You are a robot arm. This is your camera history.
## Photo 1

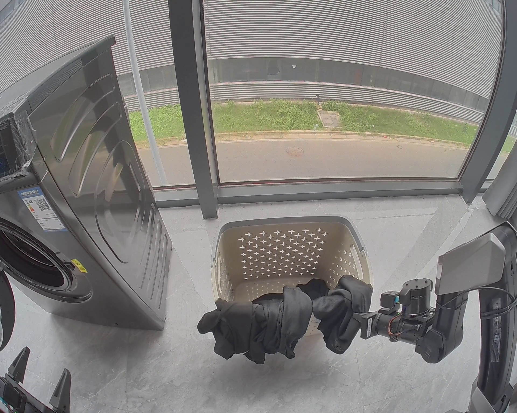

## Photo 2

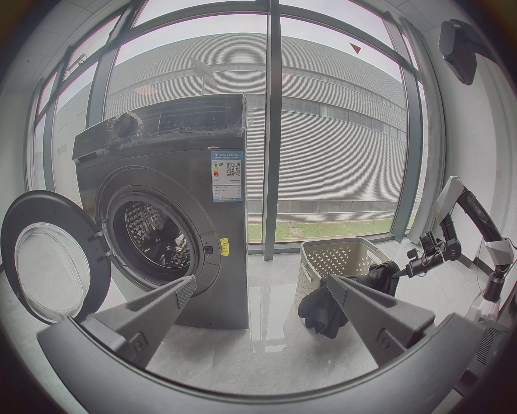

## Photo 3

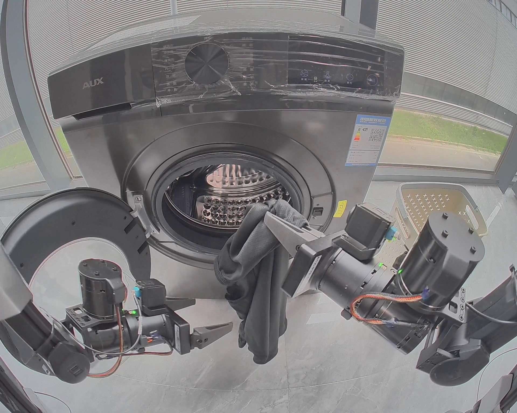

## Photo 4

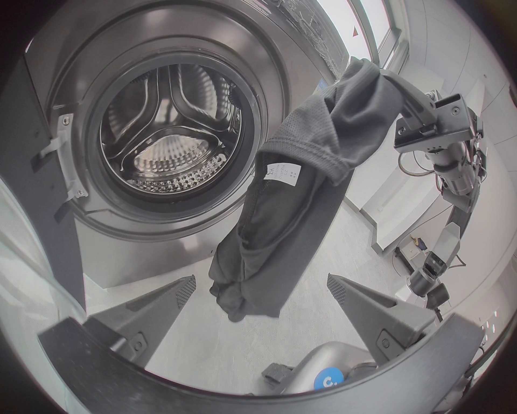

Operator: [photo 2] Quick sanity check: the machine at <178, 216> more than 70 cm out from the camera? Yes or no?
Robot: no
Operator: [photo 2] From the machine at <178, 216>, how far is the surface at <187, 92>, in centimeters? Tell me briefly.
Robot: It comes to 94.2 cm.
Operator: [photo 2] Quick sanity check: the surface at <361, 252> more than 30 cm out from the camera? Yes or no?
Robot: yes
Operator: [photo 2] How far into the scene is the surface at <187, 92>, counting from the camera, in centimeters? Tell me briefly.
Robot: About 72.4 cm from the camera.
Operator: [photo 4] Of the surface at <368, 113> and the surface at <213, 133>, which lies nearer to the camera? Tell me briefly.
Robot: The surface at <368, 113>, by the look of it.
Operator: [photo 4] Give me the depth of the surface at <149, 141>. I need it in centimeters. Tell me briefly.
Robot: Maybe 36.6 cm.
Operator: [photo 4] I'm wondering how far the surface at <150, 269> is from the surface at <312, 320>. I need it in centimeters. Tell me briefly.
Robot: Straight line: 71.6 cm.
